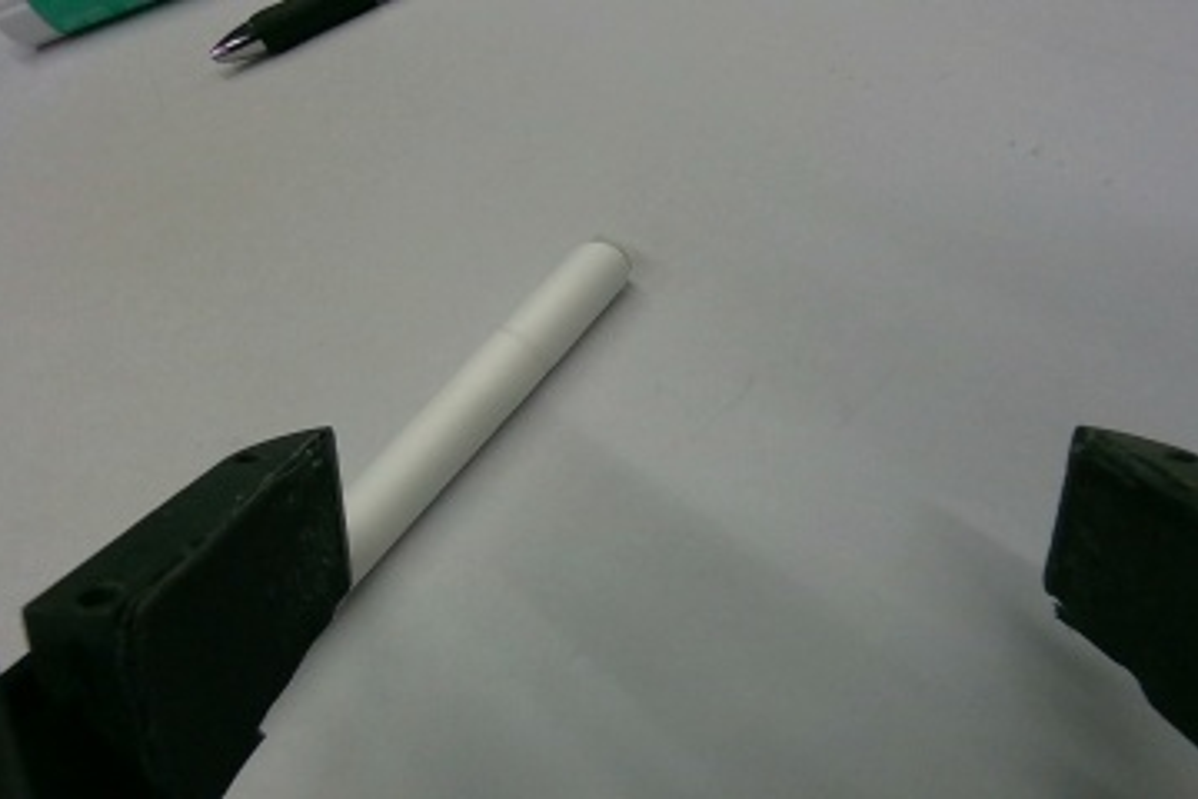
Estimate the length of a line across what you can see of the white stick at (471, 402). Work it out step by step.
Actual size: about 1.2 cm
Edge pixels: (450, 382), (496, 424)
Size in pixels = sqrt((496 - 450)^2 + (424 - 382)^2) = 62 px
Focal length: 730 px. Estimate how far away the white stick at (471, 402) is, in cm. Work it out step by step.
Depth = focal length * actual size / size in pixels = 730 * 1.2 / 62 = 14.1 cm
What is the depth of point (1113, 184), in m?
0.143
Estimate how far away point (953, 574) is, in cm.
11.2
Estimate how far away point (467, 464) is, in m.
0.139
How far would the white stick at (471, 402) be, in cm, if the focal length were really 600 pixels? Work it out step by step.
Depth = focal length * actual size / size in pixels = 600 * 1.2 / 62 = 11.6 cm
